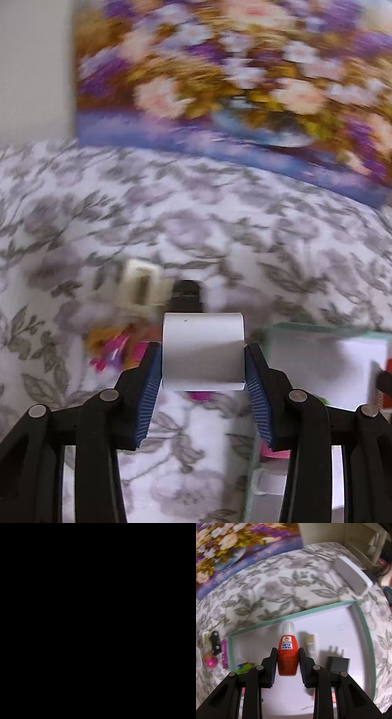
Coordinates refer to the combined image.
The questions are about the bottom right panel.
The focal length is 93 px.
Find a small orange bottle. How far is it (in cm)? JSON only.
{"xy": [287, 658], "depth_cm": 10.4}
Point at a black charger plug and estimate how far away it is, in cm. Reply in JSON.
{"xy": [337, 664], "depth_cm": 12.4}
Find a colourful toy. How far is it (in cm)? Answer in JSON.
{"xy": [245, 666], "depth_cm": 15.2}
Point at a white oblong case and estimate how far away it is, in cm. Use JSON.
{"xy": [353, 575], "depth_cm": 15.0}
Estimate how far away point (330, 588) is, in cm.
19.0
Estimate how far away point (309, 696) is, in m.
0.140
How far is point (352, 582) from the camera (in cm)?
16.4
